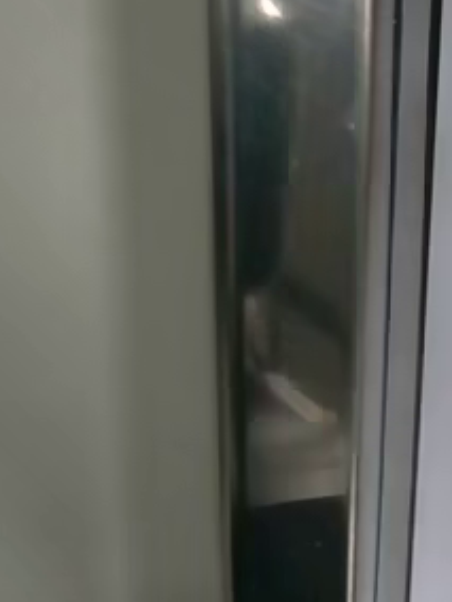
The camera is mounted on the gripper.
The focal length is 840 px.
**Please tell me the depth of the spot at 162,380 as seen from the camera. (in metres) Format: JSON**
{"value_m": 0.094}

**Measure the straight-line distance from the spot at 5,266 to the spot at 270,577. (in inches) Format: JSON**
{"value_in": 1.7}

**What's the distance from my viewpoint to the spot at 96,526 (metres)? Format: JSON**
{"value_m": 0.098}

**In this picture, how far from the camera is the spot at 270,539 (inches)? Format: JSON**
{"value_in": 2.8}

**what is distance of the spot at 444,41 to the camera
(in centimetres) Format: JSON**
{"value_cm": 8.7}

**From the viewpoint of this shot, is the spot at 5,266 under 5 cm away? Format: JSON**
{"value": false}

